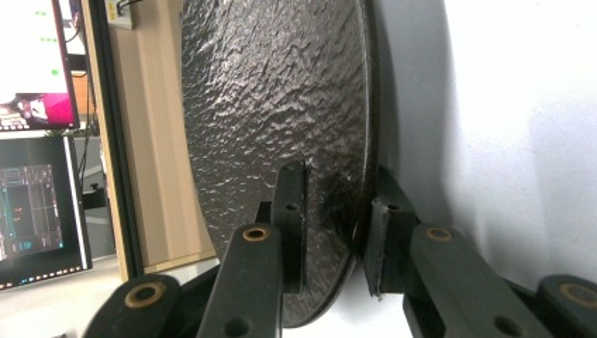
> Ranking the plate at (x=275, y=106) and point (x=193, y=126) by distance from the camera, which comes out farther?
Point (x=193, y=126).
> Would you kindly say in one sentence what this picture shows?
The picture shows a black robotic gripper with its fingers around the edge of a dark, rough-textured, plate-like object, with monitors in the background.
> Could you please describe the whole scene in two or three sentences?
A black gripper reaches in from the bottom of the view, with its two fingers on either side of the rim of a dark, glossy, textured plate-like object. The object stands over a pale, smooth surface, with a light wood-coloured panel behind it. On the left, parts of two computer monitors and some cables can be seen.
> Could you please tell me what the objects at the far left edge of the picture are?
Computer monitors
